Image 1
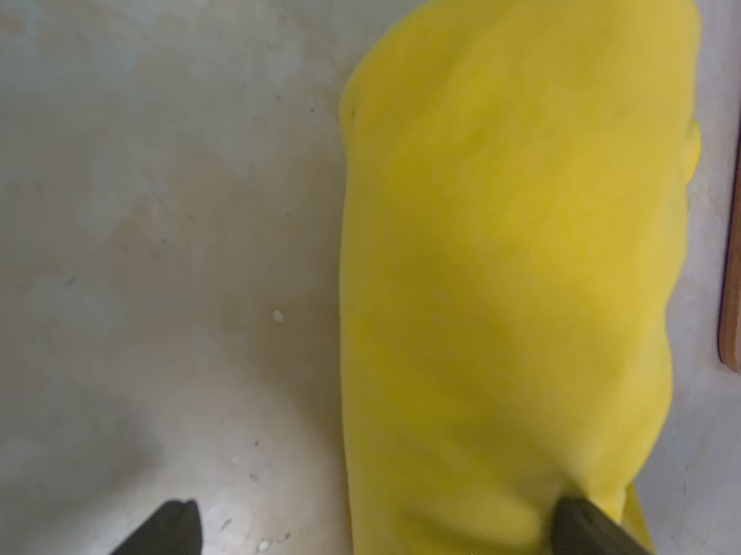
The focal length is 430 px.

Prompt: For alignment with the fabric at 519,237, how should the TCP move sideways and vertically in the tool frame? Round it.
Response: 1 inch to the right and 2 inches up.

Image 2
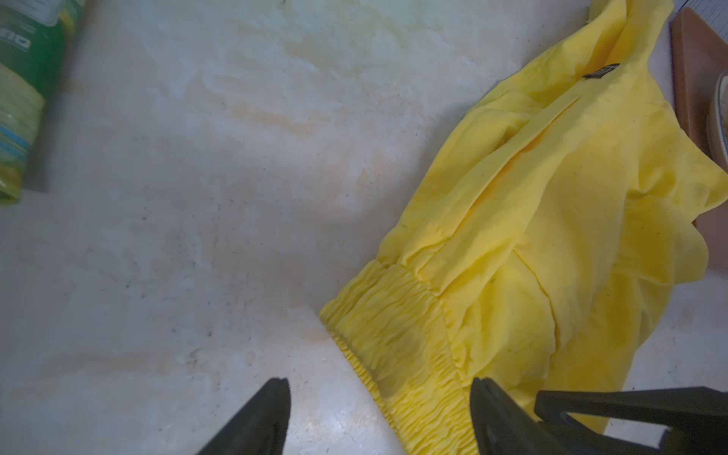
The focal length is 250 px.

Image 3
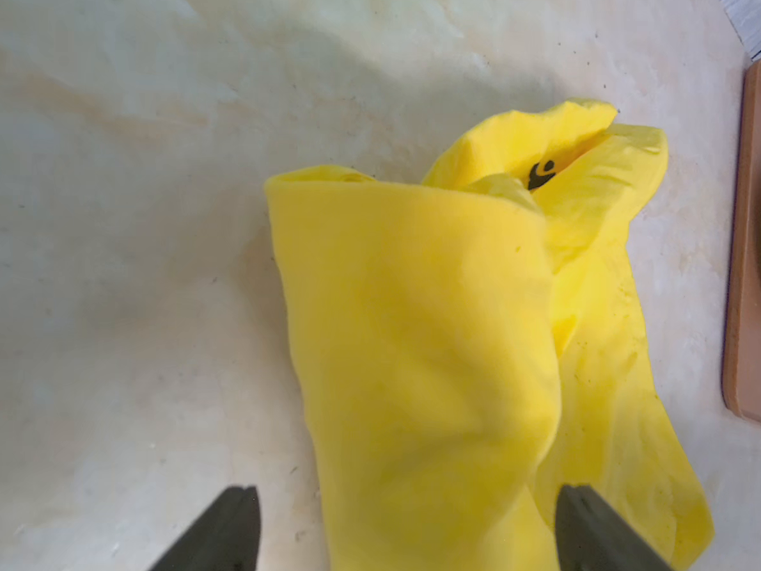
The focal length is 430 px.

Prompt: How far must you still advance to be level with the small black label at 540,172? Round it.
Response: The small black label at 540,172: 6 inches.

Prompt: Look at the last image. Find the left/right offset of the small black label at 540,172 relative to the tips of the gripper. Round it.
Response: 3 inches to the right, roughly.

